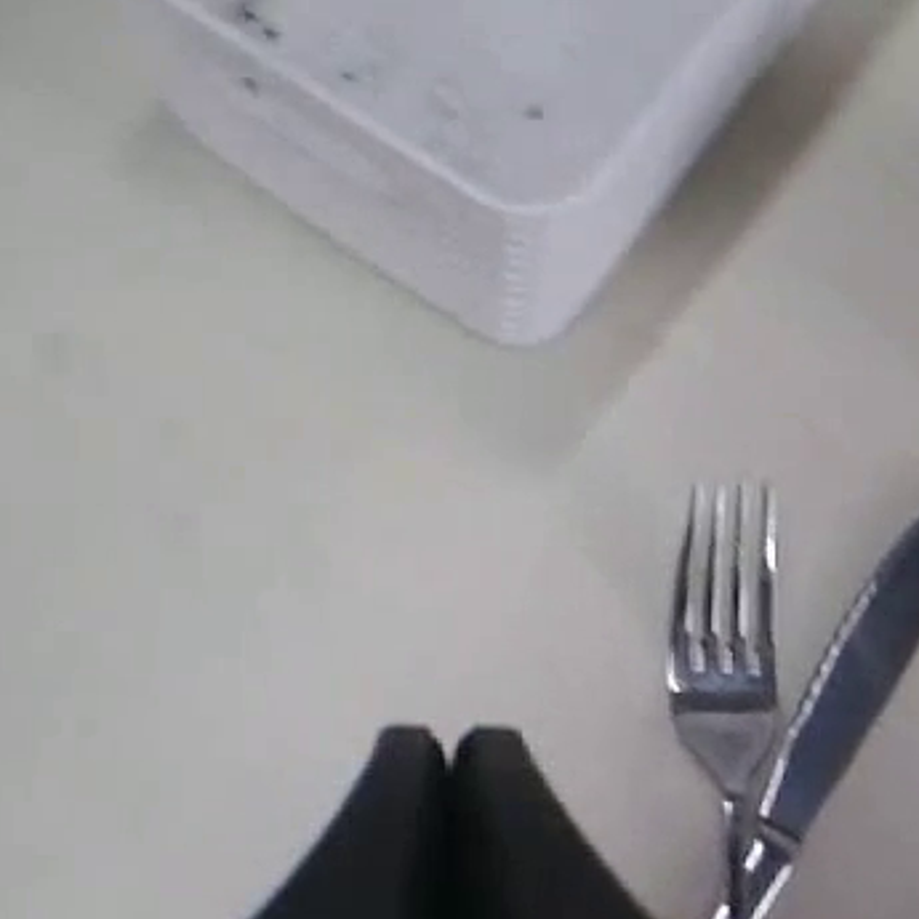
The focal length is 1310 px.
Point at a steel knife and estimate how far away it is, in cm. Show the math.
Location: (875, 645)
Edge pixels: (811, 680), (876, 716)
Size in the image = √((876 − 811)² + (716 − 680)²) = 74 px
Physical size ≈ 1.7 cm
Distance from the camera = focal length × physical size ÷ size in the image = 1310 × 1.7 ÷ 74 = 30.1 cm
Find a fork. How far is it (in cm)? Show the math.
Location: (720, 672)
Edge pixels: (684, 743), (774, 742)
Size in the image = √((774 − 684)² + (743 − 742)²) = 90 px
Physical size ≈ 2.2 cm
Distance from the camera = focal length × physical size ÷ size in the image = 1310 × 2.2 ÷ 90 = 32.0 cm
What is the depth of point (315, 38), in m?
0.379
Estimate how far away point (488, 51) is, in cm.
37.5
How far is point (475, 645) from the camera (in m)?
0.328
